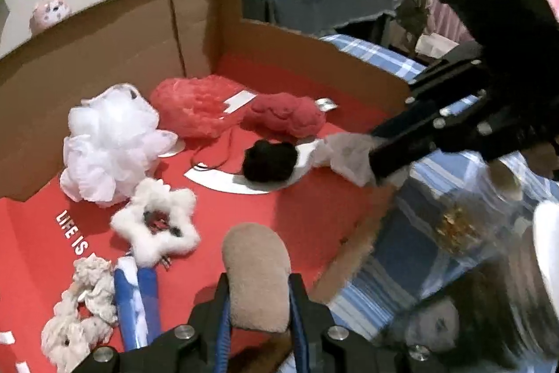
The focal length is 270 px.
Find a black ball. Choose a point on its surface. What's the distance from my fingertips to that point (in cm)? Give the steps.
Where the fingertips would meet: at (259, 283), depth: about 13.1 cm
Black ball: at (270, 160), depth: about 19.6 cm
Forward = object depth - fingertip depth = 19.6 - 13.1 = 6.5 cm
Right of the fingertips: about 0.8 cm
Down from the fingertips: about -7.3 cm
Total distance = sqrt(forward^2 + right^2 + down^2) = sqrt(6.5^2 + 0.8^2 + (-7.3)^2) = 9.8 cm
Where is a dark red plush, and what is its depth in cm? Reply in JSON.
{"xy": [286, 116], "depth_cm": 22.9}
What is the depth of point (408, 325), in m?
0.123
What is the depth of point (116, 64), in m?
0.212
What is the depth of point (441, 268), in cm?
17.5
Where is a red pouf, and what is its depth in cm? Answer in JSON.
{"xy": [193, 107], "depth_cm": 21.1}
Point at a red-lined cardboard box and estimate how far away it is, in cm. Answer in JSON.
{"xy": [304, 52], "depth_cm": 24.3}
